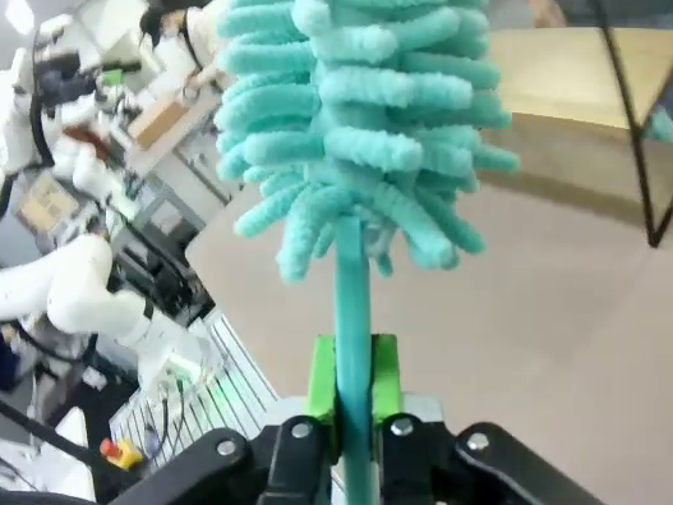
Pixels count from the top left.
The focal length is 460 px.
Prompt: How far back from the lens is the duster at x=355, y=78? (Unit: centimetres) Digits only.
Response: 9.0

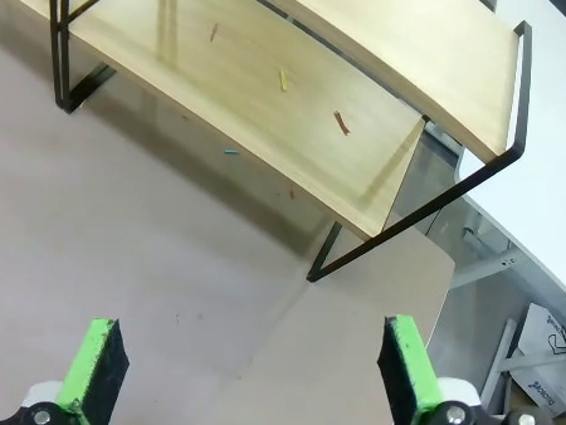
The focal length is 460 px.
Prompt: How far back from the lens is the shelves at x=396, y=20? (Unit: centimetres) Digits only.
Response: 31.8

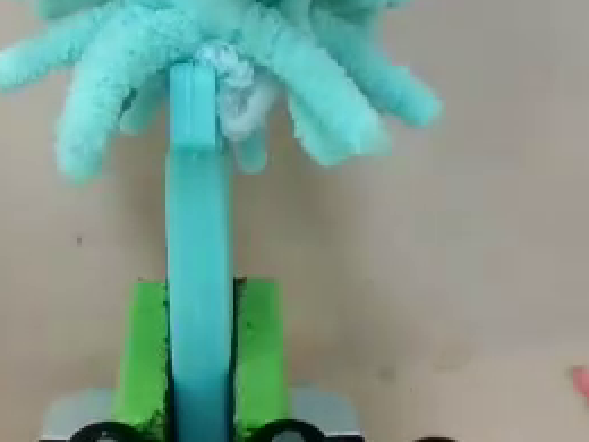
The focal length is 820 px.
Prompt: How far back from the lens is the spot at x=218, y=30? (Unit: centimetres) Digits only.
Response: 10.1

